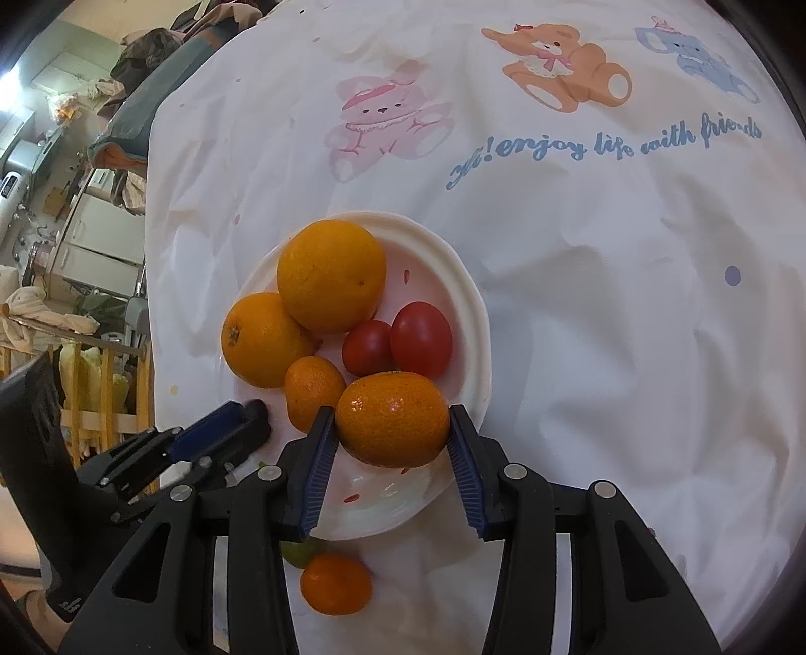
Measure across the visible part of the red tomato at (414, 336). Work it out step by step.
Physical span ≈ 3.1 cm
Opposite edges: (391, 330), (452, 347)
Apparent span = √((452 − 391)² + (347 − 330)²) = 63 px
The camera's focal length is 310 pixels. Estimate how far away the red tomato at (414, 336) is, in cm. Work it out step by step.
Distance = focal length × physical span ÷ apparent span = 310 × 3.1 ÷ 63 = 15.3 cm
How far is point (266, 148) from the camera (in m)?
0.266
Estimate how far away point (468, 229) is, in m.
0.159
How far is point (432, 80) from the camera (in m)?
0.193
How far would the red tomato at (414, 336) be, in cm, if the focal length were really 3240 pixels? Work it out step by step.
Distance = focal length × physical span ÷ apparent span = 3240 × 3.1 ÷ 63 = 159.4 cm
